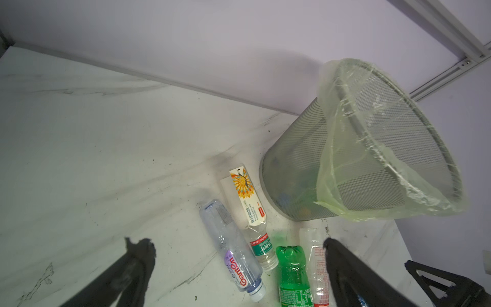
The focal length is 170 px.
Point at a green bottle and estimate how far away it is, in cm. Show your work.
Position in the image: (295, 296)
Opposite edges: (279, 277), (306, 275)
Size in the image = √((306 - 279)² + (277 - 275)²) = 27 px
Physical size ≈ 5.5 cm
Depth = focal length · physical size / size in the image = 170 · 5.5 / 27 = 34.6 cm
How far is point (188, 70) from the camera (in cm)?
48.8
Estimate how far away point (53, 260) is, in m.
0.256
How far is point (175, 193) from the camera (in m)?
0.365
